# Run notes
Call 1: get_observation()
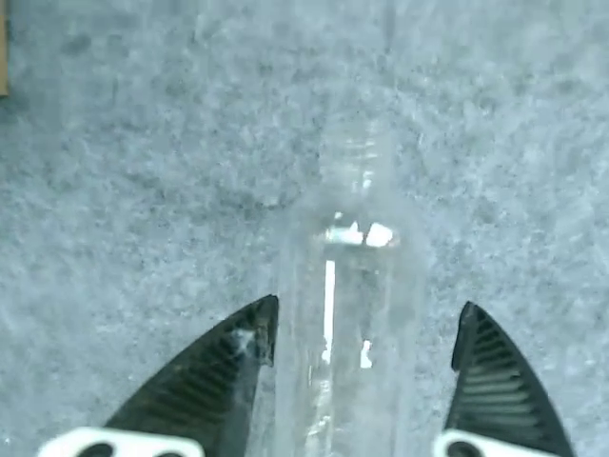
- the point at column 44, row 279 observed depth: 14 cm
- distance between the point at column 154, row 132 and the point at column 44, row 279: 6 cm
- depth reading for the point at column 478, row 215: 14 cm
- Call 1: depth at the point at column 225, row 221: 14 cm
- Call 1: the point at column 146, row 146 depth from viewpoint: 13 cm
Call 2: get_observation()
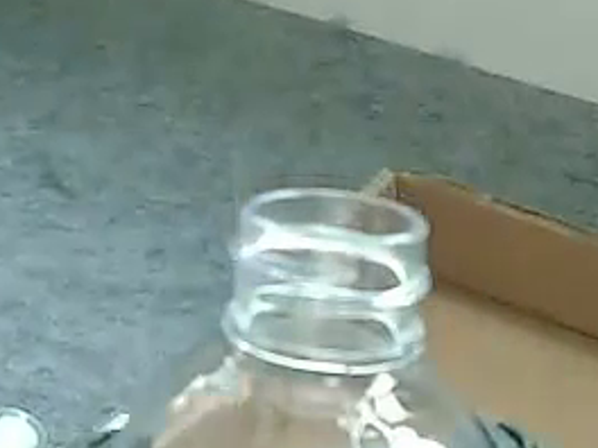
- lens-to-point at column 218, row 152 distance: 44 cm
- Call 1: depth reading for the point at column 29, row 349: 14 cm
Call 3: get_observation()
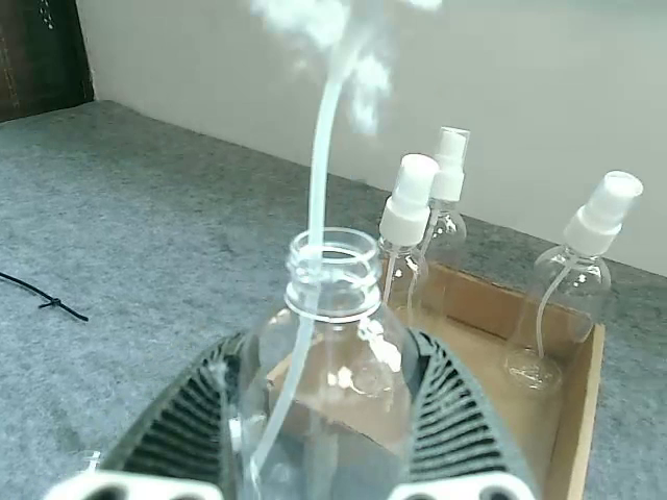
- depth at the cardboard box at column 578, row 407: 25 cm
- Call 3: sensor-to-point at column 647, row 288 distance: 40 cm
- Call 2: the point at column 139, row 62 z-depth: 50 cm
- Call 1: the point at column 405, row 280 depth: 14 cm
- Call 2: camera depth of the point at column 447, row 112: 48 cm
